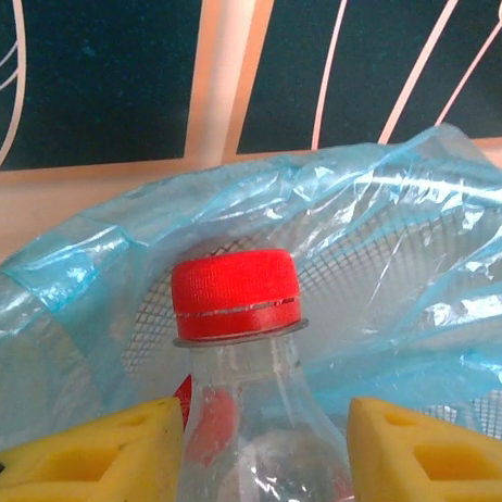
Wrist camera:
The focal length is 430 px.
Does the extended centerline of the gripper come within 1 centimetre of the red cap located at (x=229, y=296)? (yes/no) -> No
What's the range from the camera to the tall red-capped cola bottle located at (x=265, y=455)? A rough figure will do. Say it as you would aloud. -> Nine centimetres
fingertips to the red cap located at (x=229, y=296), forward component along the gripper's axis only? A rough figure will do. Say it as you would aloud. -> One centimetre
